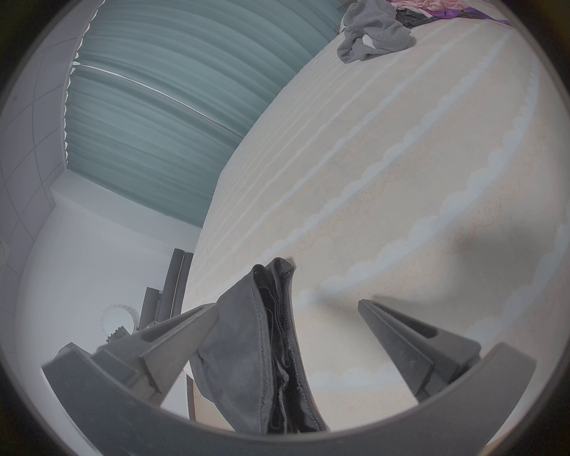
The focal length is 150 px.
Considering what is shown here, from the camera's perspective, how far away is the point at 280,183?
0.269 metres

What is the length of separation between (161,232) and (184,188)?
29.65 inches

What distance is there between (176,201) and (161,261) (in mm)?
869

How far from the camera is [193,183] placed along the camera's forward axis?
1.658 meters

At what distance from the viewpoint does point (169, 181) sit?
61.61 inches

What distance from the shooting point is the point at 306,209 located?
186 millimetres

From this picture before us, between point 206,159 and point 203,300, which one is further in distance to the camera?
point 206,159

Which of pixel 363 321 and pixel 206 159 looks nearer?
pixel 363 321

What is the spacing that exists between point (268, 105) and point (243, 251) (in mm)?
1417

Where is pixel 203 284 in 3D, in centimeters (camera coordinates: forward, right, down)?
(43.8, -25.9, 17.8)

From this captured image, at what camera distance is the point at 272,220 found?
0.241 m

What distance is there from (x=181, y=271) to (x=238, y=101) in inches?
83.31

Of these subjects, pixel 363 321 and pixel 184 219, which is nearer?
pixel 363 321

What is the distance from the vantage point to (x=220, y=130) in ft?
4.111

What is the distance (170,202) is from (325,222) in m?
2.342

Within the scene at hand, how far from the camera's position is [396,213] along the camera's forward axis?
0.334 feet

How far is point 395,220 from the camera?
101 mm

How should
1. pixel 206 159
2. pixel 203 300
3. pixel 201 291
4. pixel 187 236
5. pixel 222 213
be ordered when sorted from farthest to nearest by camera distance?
1. pixel 187 236
2. pixel 206 159
3. pixel 222 213
4. pixel 201 291
5. pixel 203 300

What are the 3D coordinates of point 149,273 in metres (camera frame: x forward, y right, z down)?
(1.593, -1.814, 0.605)

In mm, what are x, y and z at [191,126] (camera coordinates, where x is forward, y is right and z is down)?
(1168, -891, -974)

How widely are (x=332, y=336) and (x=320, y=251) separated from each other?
77 millimetres

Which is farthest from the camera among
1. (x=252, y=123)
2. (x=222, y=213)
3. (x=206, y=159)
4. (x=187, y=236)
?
(x=187, y=236)

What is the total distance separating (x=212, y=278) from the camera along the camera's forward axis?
377 millimetres
